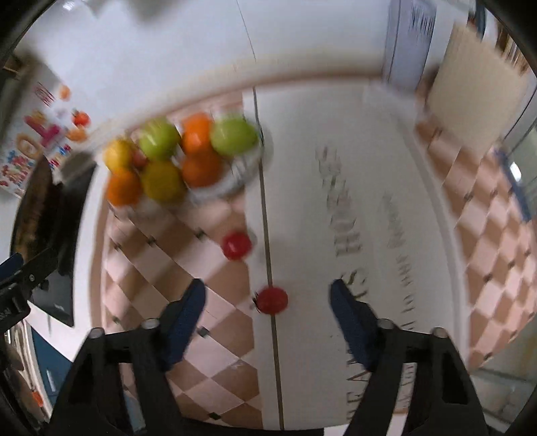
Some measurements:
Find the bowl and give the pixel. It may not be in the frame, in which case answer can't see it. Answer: (242, 171)
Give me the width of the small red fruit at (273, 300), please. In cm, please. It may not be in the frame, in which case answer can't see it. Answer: 3.2
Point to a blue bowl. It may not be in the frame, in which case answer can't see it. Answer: can't see it
